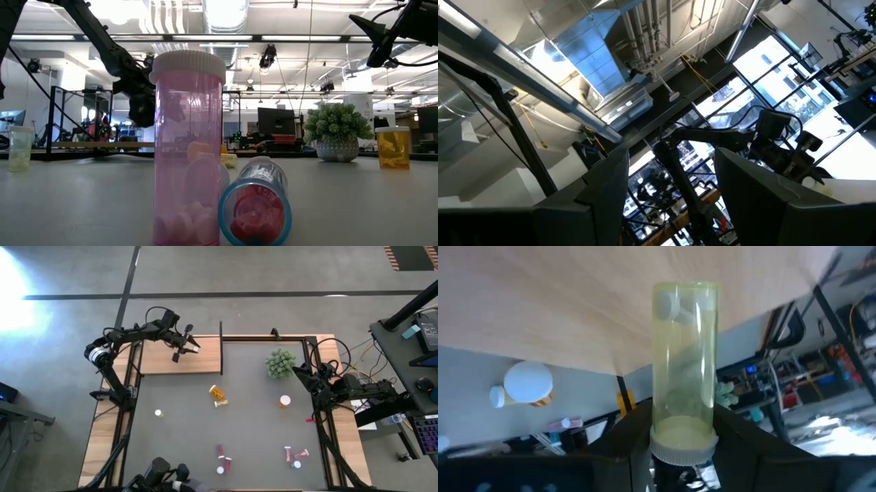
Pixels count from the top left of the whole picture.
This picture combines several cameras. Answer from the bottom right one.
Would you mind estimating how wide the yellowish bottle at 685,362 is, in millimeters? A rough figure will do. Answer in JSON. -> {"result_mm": 23}
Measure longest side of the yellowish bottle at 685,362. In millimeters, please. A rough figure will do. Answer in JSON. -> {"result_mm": 63}
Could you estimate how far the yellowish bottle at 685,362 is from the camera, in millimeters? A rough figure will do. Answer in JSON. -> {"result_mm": 76}
